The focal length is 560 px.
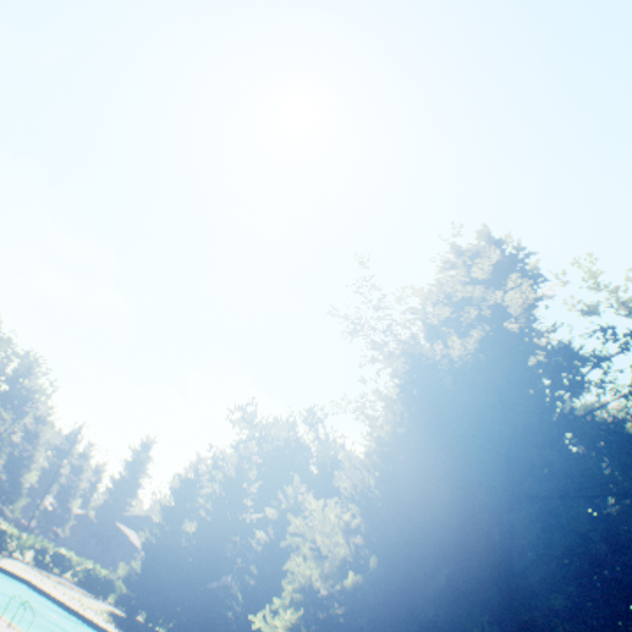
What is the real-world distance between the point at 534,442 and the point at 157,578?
28885 millimetres

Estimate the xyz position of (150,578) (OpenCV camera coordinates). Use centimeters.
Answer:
(-1217, 1877, 4053)

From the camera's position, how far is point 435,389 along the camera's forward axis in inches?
1030

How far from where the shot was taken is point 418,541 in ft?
79.9

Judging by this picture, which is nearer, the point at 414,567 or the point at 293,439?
the point at 414,567

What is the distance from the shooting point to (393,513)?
24645 millimetres

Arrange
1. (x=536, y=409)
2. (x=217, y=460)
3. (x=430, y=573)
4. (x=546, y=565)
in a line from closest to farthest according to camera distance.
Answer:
1. (x=536, y=409)
2. (x=430, y=573)
3. (x=546, y=565)
4. (x=217, y=460)

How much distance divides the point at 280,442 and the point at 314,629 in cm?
4180

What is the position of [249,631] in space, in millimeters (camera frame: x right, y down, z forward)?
(-4307, 18779, 34751)

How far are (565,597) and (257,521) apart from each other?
3410cm

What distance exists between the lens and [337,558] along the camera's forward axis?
24000 millimetres

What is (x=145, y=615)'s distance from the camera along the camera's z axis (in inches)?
1701

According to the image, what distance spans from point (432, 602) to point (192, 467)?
29018 mm

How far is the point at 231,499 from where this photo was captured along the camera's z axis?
4200 centimetres

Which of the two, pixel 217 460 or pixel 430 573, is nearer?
pixel 430 573

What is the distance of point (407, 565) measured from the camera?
2323 cm

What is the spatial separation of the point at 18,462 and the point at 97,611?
4137 centimetres

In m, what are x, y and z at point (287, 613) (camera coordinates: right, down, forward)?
(-1.33, 11.79, 23.27)

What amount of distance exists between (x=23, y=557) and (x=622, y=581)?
43.6 m

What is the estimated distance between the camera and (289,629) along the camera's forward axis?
2297cm

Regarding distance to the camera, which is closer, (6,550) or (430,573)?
(430,573)

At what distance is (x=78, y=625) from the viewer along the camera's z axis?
31.5 metres

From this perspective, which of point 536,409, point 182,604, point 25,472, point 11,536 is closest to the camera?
point 536,409
